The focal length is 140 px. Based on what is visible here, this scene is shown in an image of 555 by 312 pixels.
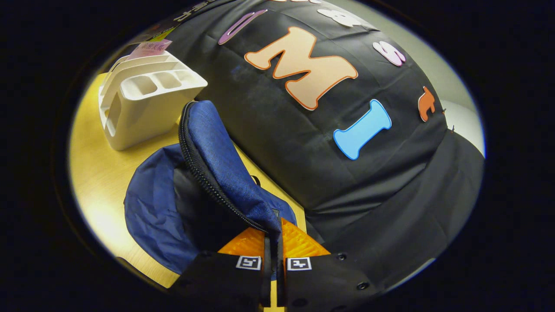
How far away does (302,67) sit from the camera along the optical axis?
0.409 metres

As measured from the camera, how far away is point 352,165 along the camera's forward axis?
1.842ft

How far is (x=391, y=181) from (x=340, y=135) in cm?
49.1

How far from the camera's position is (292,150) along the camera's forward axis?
0.563m

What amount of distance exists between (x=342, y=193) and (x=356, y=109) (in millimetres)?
454

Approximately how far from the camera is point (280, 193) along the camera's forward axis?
2.036 ft

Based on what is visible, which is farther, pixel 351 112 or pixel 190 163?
pixel 351 112

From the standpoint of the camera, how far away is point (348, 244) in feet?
2.006

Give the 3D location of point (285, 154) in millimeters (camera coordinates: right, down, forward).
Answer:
(28, -22, 575)

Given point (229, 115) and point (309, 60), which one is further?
point (229, 115)

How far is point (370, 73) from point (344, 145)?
398mm

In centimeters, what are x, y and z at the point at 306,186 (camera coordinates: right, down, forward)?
(12.9, 14.1, 61.9)

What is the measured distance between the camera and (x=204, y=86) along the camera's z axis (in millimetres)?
267

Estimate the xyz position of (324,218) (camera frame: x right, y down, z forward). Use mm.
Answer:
(259, 376, 684)

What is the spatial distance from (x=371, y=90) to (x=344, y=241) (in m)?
0.934

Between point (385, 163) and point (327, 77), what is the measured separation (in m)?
0.540

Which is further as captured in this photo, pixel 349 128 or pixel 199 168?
pixel 349 128

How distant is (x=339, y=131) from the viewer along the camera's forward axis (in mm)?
508

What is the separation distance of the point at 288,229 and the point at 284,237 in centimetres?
1.3

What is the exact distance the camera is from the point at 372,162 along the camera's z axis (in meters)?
0.554

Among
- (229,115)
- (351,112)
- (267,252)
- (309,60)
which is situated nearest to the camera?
(267,252)

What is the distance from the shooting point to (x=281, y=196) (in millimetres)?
605

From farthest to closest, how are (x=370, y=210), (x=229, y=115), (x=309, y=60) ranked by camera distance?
1. (x=370, y=210)
2. (x=229, y=115)
3. (x=309, y=60)
